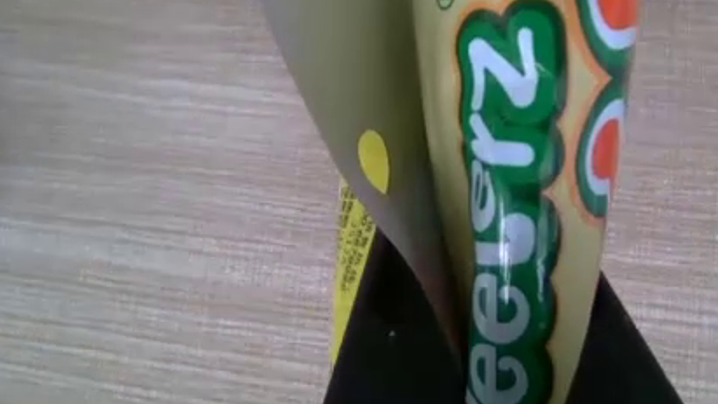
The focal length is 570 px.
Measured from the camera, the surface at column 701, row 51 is twenty-two centimetres away.
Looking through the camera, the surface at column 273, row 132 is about twenty-seven centimetres away.
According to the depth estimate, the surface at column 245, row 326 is twenty-six centimetres from the camera.
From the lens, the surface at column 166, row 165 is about twenty-eight centimetres away.
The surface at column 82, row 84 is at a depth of twenty-nine centimetres.
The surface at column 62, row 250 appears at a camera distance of twenty-eight centimetres.
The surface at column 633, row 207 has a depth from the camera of twenty-two centimetres.
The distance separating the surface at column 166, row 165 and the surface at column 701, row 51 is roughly twenty-four centimetres.
